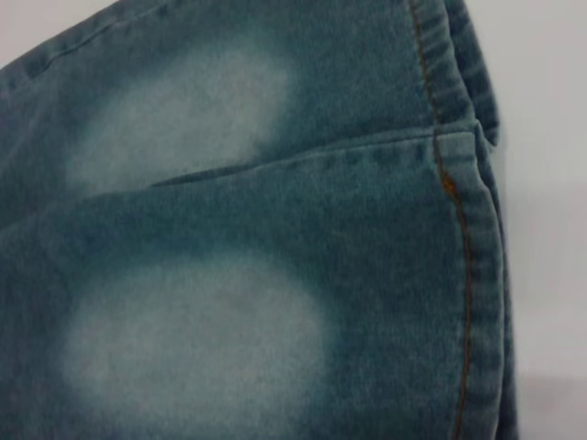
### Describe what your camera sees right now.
Blue-teal denim, apparently the ends of two trouser legs, fills most of the view, with one lying partly over the other. Each has a large faded patch and a stitched hem on the right. A plain, pale surface shows around the edges.

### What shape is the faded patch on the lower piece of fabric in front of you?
A rounded, blurry-edged oval

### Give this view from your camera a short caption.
Faded denim with stitched hems lies on a pale surface.

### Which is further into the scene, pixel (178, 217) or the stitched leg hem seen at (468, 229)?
pixel (178, 217)

